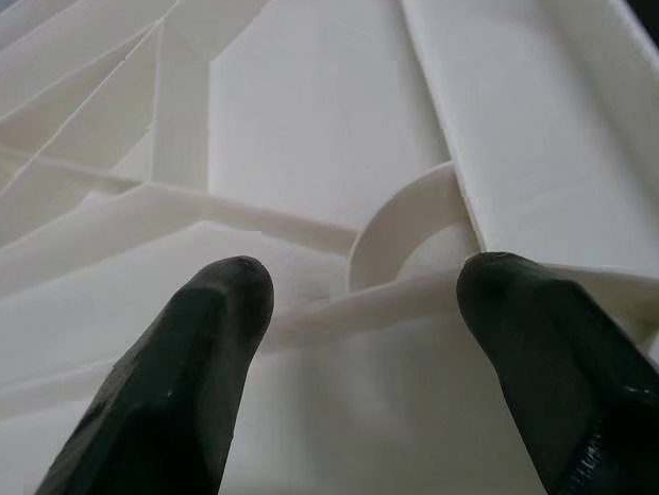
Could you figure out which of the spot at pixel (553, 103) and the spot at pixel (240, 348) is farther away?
spot at pixel (553, 103)
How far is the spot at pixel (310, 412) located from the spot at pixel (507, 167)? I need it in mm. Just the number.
96
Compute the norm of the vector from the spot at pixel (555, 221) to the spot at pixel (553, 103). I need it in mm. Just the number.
43
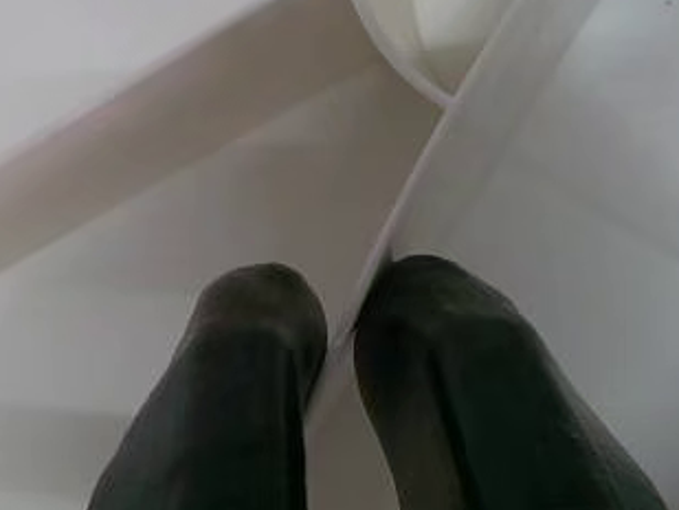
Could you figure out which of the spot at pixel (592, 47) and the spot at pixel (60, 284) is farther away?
spot at pixel (60, 284)
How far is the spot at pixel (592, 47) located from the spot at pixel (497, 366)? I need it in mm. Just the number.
60
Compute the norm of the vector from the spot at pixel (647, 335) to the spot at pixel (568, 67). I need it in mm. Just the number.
35
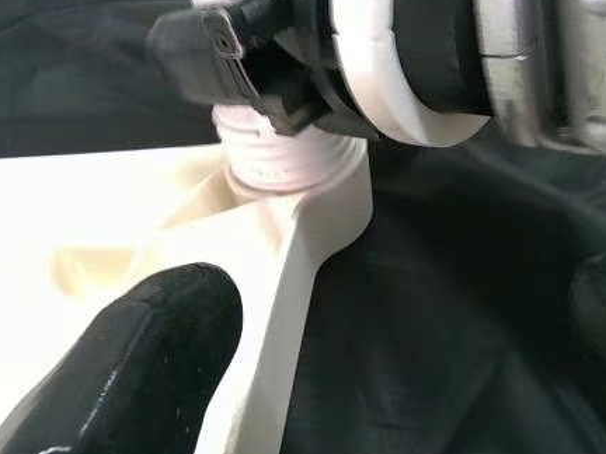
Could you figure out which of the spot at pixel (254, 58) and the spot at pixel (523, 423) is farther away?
spot at pixel (523, 423)
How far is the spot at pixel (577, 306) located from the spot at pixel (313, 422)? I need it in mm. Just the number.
110
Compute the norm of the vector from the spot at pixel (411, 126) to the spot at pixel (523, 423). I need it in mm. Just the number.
100
